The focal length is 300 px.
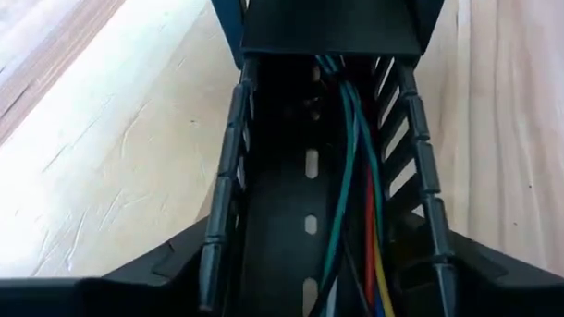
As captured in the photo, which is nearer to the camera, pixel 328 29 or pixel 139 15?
pixel 328 29

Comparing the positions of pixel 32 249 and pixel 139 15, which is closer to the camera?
pixel 32 249

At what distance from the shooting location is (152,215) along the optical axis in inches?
5.62

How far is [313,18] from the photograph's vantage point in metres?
0.115

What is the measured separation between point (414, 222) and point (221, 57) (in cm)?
14.7

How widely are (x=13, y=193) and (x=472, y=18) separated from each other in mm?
286

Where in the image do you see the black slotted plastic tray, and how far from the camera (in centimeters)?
(290,208), 13.3 centimeters

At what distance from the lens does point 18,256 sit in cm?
13.5

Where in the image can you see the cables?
(347, 180)

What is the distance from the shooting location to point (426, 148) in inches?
3.35

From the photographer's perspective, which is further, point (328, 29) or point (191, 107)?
point (191, 107)

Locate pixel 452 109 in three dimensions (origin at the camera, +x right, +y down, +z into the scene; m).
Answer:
(0.094, -0.027, 0.165)

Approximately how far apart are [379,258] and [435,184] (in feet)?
0.133

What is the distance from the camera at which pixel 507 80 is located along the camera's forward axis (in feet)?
0.568

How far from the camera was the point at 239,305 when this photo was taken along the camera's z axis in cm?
11.6

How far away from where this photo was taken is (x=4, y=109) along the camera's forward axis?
0.169 metres

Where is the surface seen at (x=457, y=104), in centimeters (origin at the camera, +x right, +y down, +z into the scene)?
(9.8, -3.0, 16.6)

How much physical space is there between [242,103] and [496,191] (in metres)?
0.132

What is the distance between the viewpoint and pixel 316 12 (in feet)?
0.382
